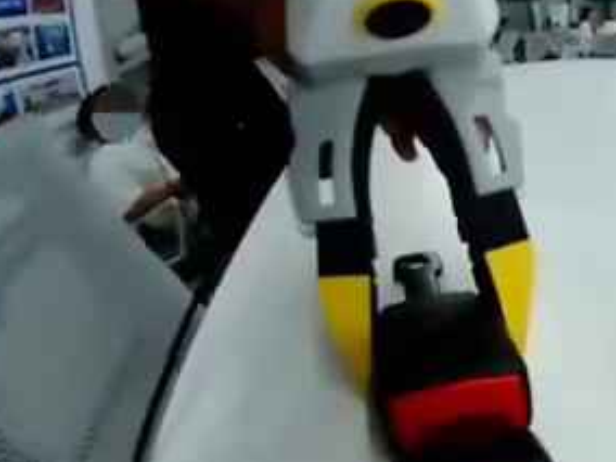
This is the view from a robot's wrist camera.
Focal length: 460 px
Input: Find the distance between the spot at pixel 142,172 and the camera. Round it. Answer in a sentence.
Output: In camera coordinates, the spot at pixel 142,172 has a depth of 185 cm.
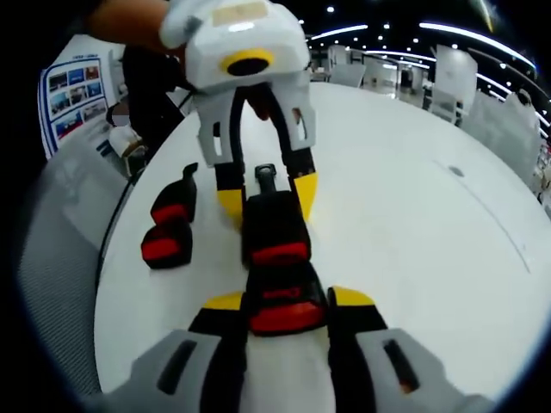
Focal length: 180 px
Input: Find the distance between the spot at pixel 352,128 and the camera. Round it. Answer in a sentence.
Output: In camera coordinates, the spot at pixel 352,128 has a depth of 36 cm.
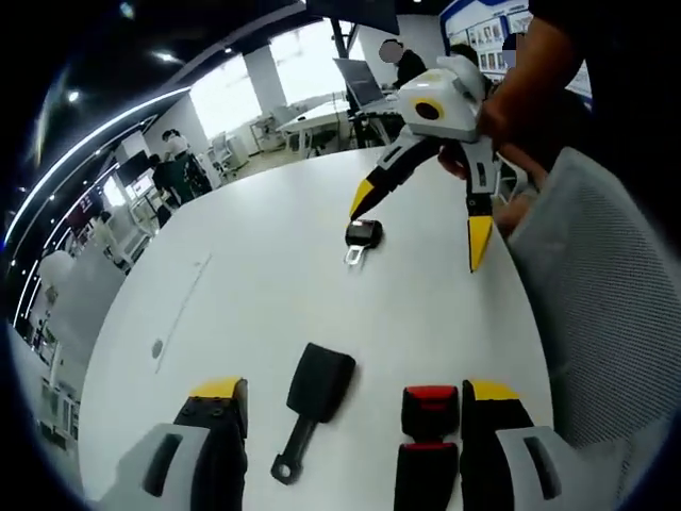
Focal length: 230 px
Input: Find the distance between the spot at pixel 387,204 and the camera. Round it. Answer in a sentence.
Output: In camera coordinates, the spot at pixel 387,204 has a depth of 40 cm.
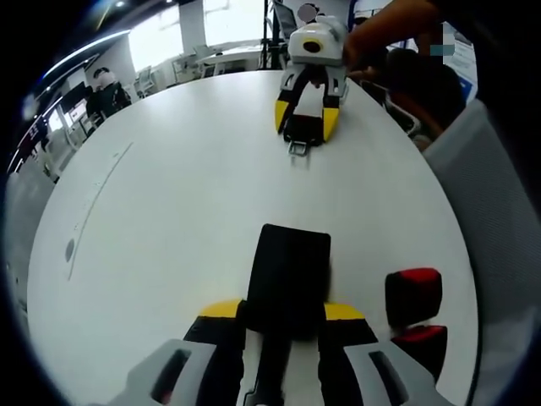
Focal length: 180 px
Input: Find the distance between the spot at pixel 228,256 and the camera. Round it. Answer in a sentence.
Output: In camera coordinates, the spot at pixel 228,256 has a depth of 14 cm.
